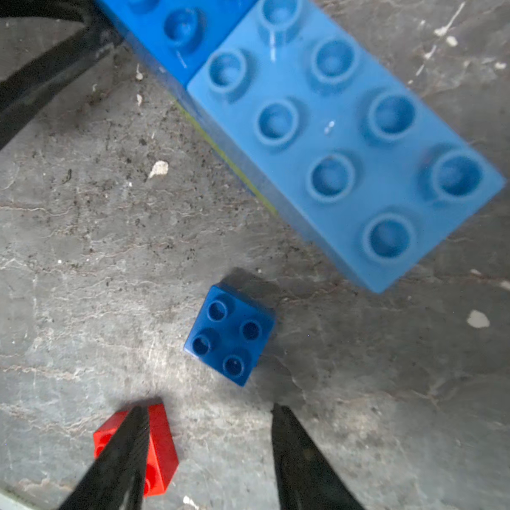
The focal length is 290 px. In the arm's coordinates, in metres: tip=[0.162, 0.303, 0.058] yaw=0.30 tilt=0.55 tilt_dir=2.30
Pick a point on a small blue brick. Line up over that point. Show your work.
Small blue brick: at (233, 328)
Spot straight below the gripper: (231, 385)
Gap right in the picture ≈ 0.000 m
Gap up in the picture ≈ 0.022 m
Picture right, in the arm's axes = (cos(yaw), sin(yaw)) = (cos(0.30), sin(0.30)) = (0.955, 0.296)
Picture up, in the arm's axes = (-sin(yaw), cos(yaw)) = (-0.296, 0.955)
Move = gap right × picture right + gap up × picture up = 0.000 × (0.955, 0.296) + 0.022 × (-0.296, 0.955) = (-0.007, 0.021) m
New position = tip + move = (0.162, 0.303) + (-0.007, 0.021) = (0.155, 0.324) m
Length of the move = √((-0.007)² + 0.021²) = 0.022 m
Lined up before the move (within 0.02 m)? 0.022 ≥ 0.02, so no
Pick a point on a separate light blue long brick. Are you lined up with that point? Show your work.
Separate light blue long brick: at (363, 168)
Spot straight below the gripper: (231, 385)
Gap right in the picture ≈ 0.038 m
Gap up in the picture ≈ 0.067 m
Picture right, in the arm's axes = (cos(yaw), sin(yaw)) = (cos(0.30), sin(0.30)) = (0.955, 0.296)
Picture up, in the arm's axes = (-sin(yaw), cos(yaw)) = (-0.296, 0.955)
Move = gap right × picture right + gap up × picture up = 0.038 × (0.955, 0.296) + 0.067 × (-0.296, 0.955) = (0.016, 0.075) m
New position = tip + move = (0.162, 0.303) + (0.016, 0.075) = (0.178, 0.378) m
Length of the move = √(0.016² + 0.075²) = 0.077 m
Lined up (within 0.02 m)? 0.077 ≥ 0.02, so no
